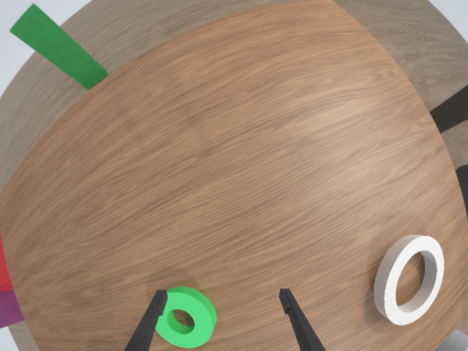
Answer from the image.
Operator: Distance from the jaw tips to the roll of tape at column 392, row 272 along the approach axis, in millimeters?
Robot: around 34 millimeters
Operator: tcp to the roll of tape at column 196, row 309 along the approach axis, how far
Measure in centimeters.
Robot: around 5.9 centimeters
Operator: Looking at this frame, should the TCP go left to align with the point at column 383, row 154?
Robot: no
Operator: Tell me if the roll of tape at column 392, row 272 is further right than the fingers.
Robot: yes
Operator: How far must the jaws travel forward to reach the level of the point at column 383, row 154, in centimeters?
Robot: around 9.7 centimeters
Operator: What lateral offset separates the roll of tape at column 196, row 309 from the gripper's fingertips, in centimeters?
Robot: left: 2.8 centimeters
